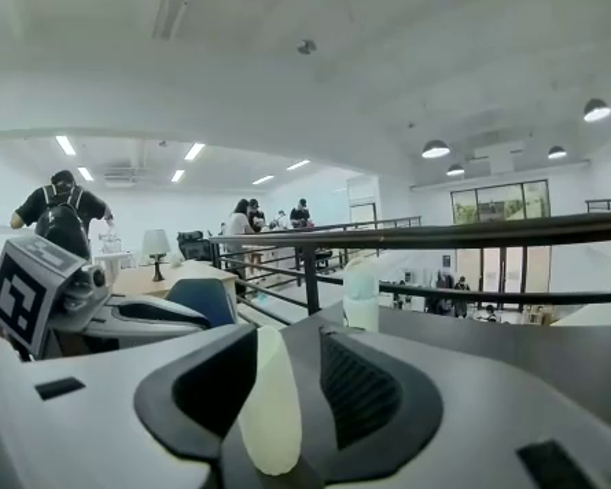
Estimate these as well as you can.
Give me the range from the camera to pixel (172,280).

124.7 cm.

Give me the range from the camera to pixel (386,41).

199.6 cm.

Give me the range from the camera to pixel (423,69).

243.8 cm.

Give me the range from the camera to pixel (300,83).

264.0 cm.

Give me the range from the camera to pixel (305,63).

241.0 cm.

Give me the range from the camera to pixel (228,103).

205.3 cm.

